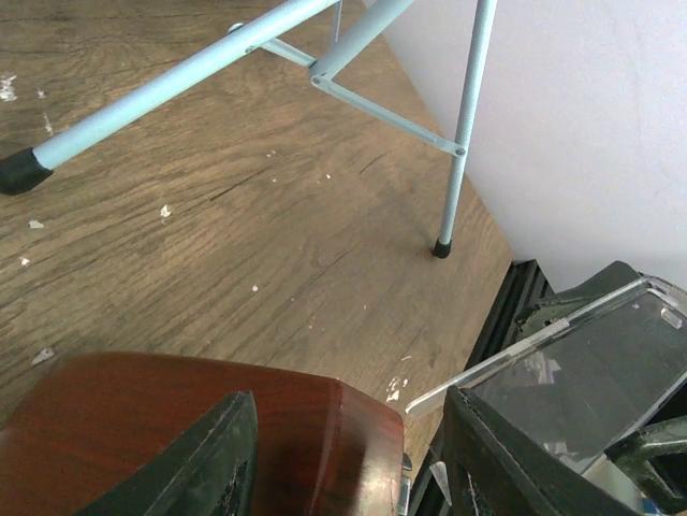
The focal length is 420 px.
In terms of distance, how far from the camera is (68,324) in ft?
0.770

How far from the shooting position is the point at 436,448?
0.402m

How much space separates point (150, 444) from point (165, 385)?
2.1 cm

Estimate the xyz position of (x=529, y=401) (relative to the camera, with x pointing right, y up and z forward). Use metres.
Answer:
(0.082, -0.063, 0.189)

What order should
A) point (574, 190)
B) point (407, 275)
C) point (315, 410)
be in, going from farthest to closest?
1. point (574, 190)
2. point (407, 275)
3. point (315, 410)

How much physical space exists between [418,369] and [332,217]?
0.176 m

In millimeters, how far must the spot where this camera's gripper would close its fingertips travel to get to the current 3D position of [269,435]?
22

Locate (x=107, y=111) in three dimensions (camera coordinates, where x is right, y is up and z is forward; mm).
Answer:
(-132, 83, 229)

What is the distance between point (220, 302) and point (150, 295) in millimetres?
49

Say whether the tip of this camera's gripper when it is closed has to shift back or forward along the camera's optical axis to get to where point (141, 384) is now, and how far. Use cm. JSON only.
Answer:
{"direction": "forward", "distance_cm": 5.4}

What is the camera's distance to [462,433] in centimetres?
8.0

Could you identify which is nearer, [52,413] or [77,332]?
[52,413]

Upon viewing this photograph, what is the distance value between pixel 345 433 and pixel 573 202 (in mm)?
660

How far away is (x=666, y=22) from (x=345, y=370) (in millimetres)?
546

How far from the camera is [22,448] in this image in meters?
0.171

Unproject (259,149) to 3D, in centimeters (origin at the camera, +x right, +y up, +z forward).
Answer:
(-7.9, 10.0, 37.5)

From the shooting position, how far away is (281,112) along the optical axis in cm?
41.1

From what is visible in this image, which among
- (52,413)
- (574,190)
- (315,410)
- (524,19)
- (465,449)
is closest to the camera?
(465,449)

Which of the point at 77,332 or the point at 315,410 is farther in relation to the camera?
the point at 77,332

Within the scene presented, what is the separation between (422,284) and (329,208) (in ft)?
0.478

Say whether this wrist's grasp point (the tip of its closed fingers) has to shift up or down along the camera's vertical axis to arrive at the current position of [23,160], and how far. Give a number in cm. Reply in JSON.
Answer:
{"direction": "up", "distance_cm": 8.9}

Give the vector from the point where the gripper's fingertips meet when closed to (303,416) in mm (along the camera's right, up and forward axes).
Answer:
(-11, -2, 5)

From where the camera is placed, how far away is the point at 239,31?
235mm

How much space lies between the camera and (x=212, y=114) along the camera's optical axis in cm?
35.2

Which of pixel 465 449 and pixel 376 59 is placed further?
pixel 376 59

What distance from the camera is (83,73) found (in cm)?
28.7

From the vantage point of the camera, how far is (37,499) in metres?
0.143
